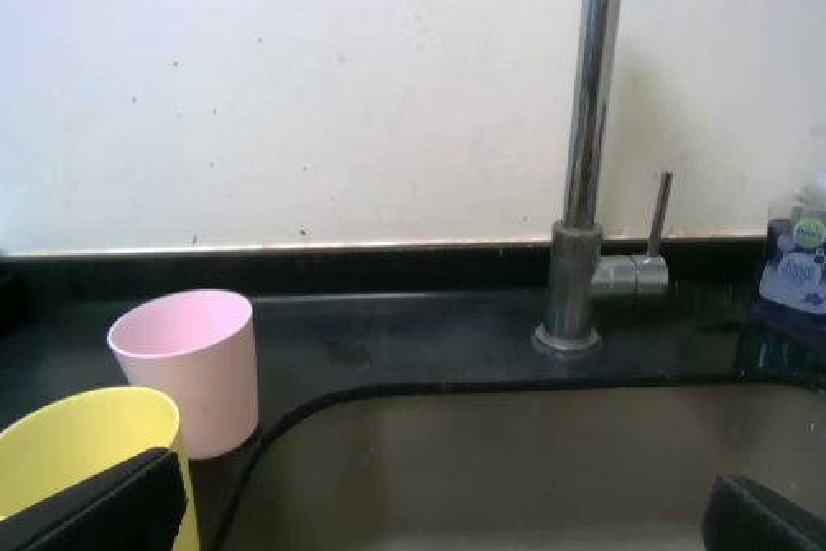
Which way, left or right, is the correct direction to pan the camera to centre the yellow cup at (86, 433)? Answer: left
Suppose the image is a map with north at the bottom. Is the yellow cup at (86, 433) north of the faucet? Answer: yes
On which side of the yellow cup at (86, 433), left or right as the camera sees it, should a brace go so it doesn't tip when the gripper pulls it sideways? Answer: right
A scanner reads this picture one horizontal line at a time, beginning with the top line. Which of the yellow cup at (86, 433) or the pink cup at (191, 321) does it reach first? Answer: the pink cup
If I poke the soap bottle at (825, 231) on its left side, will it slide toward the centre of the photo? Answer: no
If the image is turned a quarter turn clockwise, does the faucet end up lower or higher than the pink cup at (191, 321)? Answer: lower
